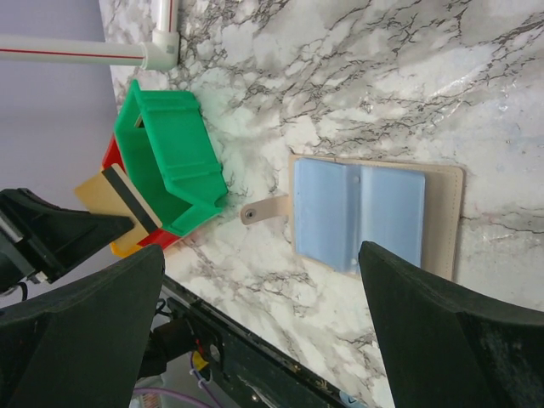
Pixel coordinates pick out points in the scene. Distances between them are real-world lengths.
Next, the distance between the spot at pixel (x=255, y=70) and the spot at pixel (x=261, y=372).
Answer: About 38.9 centimeters
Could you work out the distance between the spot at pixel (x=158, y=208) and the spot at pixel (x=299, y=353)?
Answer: About 26.8 centimeters
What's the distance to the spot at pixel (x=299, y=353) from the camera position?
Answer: About 38.1 centimeters
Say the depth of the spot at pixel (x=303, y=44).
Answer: About 28.6 centimeters
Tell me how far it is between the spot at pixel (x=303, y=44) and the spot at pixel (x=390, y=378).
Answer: About 26.4 centimeters
